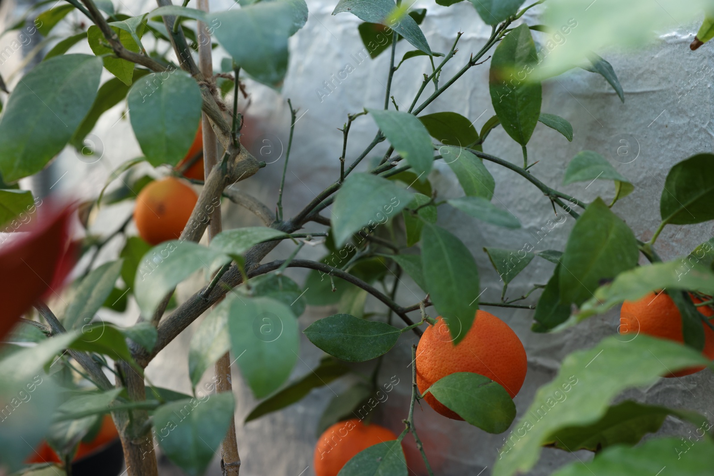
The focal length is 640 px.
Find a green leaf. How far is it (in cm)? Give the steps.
Location: (613, 428)
Edges: (548, 444), (702, 417)
Size in the image = sqrt((702 - 548)**2 + (444 - 417)**2) = 156 px
Real size ~ 8.1 cm
Distance = focal length * real size / size in the image = 640 * 8.1 / 156 = 33.2 cm
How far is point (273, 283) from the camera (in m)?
0.323
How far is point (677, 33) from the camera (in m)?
0.461
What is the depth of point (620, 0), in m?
0.234
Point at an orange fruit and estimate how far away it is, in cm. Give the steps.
Location: (471, 356)
Edges: (416, 363), (525, 349)
Size in the image = sqrt((525 - 416)**2 + (363 - 349)**2) = 110 px
Real size ~ 6.8 cm
Distance = focal length * real size / size in the image = 640 * 6.8 / 110 = 39.6 cm
